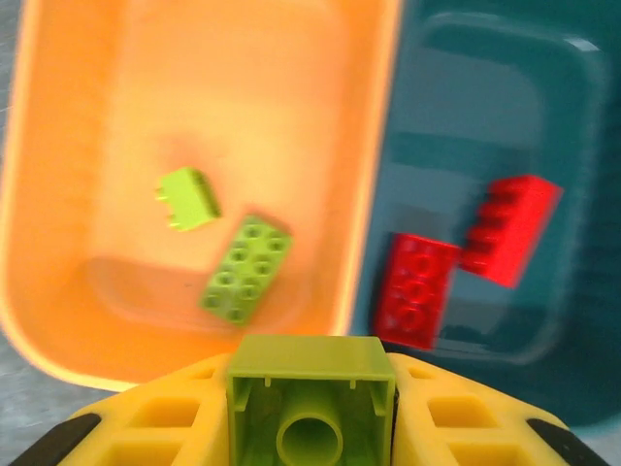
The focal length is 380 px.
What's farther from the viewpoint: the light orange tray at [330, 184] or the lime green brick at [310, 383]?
the light orange tray
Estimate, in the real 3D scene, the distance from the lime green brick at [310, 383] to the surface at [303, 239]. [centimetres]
16.3 centimeters
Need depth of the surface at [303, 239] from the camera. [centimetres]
23.9 centimeters
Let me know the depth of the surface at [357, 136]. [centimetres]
19.0 centimeters
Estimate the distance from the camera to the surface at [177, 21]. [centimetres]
22.9 centimeters
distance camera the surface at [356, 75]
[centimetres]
22.6 centimeters
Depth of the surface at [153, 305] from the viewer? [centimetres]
23.6 centimeters
